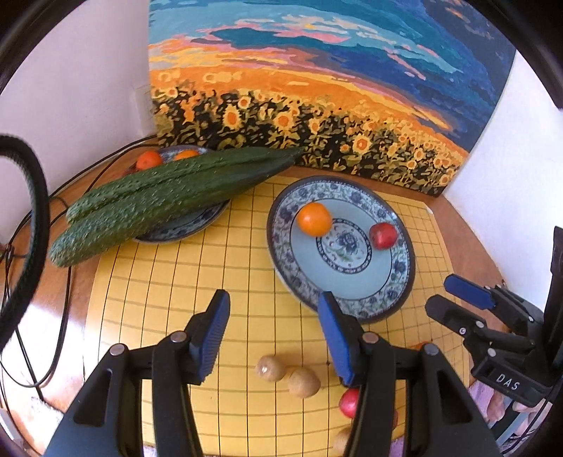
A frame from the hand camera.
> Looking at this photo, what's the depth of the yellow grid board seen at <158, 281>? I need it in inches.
7.0
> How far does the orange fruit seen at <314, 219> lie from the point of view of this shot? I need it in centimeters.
20.1
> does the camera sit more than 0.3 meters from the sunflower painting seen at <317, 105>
no
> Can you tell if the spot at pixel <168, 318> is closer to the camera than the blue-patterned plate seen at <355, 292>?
yes
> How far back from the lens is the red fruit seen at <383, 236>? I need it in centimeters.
20.8
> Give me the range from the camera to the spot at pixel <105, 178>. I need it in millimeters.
227
